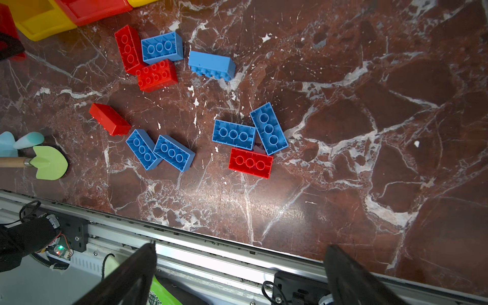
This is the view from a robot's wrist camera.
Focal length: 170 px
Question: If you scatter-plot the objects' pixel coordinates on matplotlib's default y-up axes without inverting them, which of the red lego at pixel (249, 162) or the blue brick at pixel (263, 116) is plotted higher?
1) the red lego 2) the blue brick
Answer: 1)

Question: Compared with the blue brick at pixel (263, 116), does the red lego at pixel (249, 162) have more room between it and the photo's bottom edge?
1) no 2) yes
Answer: 1)

